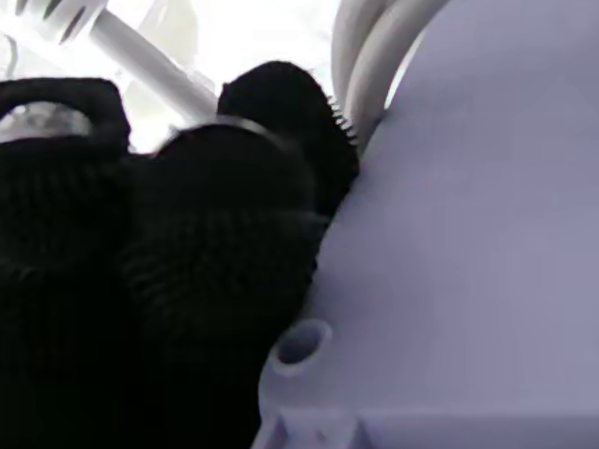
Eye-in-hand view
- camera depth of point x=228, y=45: 0.70 metres
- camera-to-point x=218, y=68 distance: 0.70 metres
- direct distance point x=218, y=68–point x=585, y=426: 0.66 metres
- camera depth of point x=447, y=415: 0.07 metres
